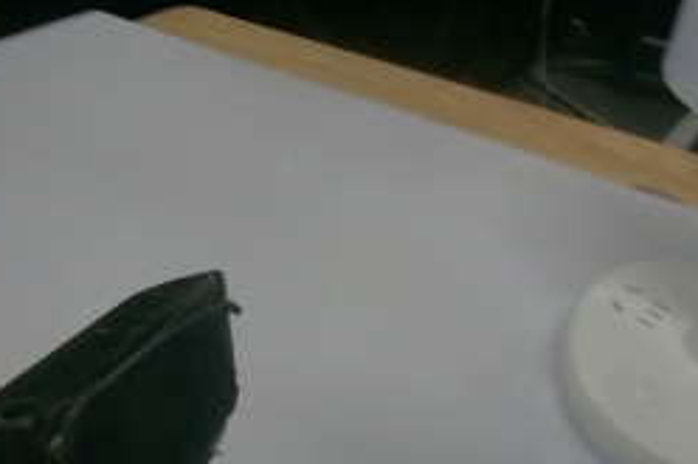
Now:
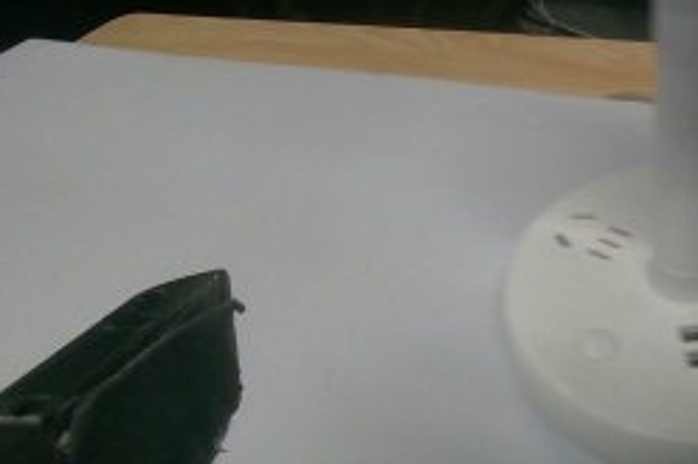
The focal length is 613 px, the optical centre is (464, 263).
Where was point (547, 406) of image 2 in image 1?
[598, 433]
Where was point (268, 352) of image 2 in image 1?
[348, 351]
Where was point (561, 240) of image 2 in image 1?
[616, 305]
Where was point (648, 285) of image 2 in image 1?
[684, 353]
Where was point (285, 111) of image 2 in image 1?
[356, 139]
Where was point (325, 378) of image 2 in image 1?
[399, 381]
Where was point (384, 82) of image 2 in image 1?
[447, 133]
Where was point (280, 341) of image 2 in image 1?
[358, 343]
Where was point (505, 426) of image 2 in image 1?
[552, 444]
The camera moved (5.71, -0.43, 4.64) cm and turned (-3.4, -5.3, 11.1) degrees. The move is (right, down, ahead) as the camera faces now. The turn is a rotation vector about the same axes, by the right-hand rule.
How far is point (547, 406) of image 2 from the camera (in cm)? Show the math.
In image 1: (598, 433)
Lens distortion: small
Corrected for the turn = (598, 433) rotated by (3.4, 5.3, -11.1) degrees = (684, 364)
Disparity in x = 684 - 547 = 137 px
Pixels from centre = 684 - 464 = 220 px
Depth = (focal length × move right - pixels from centre × move ahead) / disparity = (613 × 5.71 - 220 × 4.64) / 137 = (3500.23 - 1020.8) / 137 = 2479.43 / 137 = 18.1 cm
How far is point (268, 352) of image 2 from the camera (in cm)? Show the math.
In image 1: (348, 351)
Lens distortion: small
Corrected for the turn = (348, 351) rotated by (3.4, 5.3, -11.1) degrees = (421, 328)
Disparity in x = 421 - 268 = 153 px
Pixels from centre = 421 - 464 = -43 px
Depth = (focal length × move right - pixels from centre × move ahead) / disparity = (613 × 5.71 - (-43) × 4.64) / 153 = (3500.23 - (-199.52)) / 153 = 3699.75 / 153 = 24.2 cm
